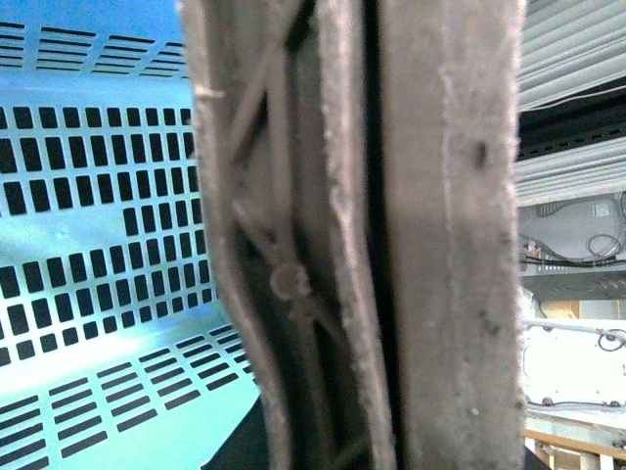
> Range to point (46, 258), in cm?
25.6
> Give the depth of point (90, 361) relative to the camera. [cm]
28.4
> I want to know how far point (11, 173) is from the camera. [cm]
23.4
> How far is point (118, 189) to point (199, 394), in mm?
155
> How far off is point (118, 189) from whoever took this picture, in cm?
27.7
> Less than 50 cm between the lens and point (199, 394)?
Yes.
